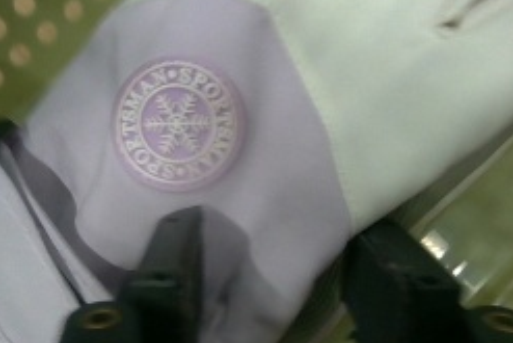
[INFO] the round snowflake badge at 177,125 camera distance: 91 mm
[INFO] the round snowflake badge at 177,125 est. width: 26 mm
